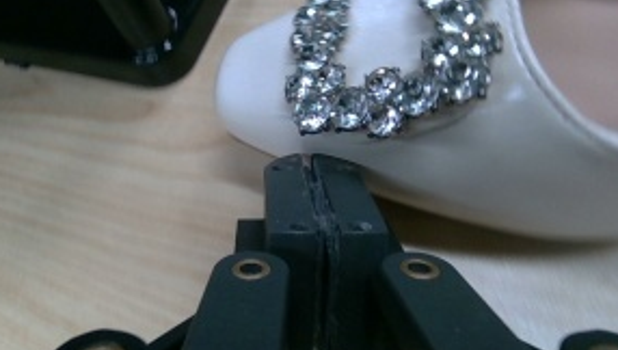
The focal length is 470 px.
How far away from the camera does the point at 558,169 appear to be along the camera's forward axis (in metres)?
0.10

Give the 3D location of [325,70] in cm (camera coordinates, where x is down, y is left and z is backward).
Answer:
(-2.0, -0.3, -8.9)

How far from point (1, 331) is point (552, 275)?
0.14 meters

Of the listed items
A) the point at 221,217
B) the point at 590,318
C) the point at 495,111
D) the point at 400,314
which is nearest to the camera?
the point at 400,314

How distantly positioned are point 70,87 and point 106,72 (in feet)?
0.06

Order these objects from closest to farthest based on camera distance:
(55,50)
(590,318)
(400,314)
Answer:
(400,314), (590,318), (55,50)

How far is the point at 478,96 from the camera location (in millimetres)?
81

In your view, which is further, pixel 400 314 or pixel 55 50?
pixel 55 50

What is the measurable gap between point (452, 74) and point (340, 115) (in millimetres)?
20

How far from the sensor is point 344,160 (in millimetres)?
95

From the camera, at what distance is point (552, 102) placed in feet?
0.26

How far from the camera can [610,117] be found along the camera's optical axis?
0.404 feet

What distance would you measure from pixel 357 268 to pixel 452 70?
0.04 metres

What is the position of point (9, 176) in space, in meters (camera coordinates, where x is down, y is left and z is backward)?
(0.000, 0.098, -0.146)

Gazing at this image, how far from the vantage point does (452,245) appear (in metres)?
0.12

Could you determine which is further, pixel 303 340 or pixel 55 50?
pixel 55 50

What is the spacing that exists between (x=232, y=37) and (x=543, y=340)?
124 millimetres

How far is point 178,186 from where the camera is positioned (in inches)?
5.30

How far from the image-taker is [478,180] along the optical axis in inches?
3.99

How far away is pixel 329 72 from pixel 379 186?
25 mm

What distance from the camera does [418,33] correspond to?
0.08 meters

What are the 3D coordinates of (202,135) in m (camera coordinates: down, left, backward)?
(-0.012, 0.033, -0.142)
